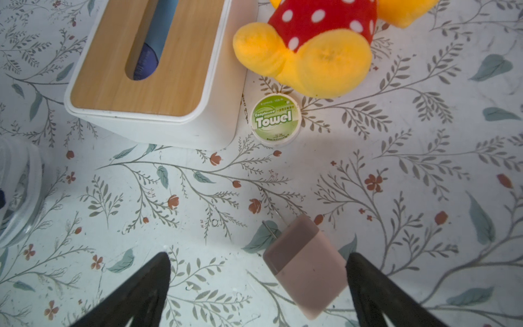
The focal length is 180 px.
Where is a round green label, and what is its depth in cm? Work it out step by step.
Pixel: (274, 121)
Endpoints: (261, 137), (289, 99)
Size in pixels = √((289 − 261)² + (137 − 99)²) = 47 px
Actual size ≈ 4.2 cm
Depth = focal length × actual size / size in pixels = 180 × 4.2 / 47 = 16.1 cm
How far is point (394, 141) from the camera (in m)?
0.150
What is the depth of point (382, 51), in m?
0.171
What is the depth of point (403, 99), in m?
0.157
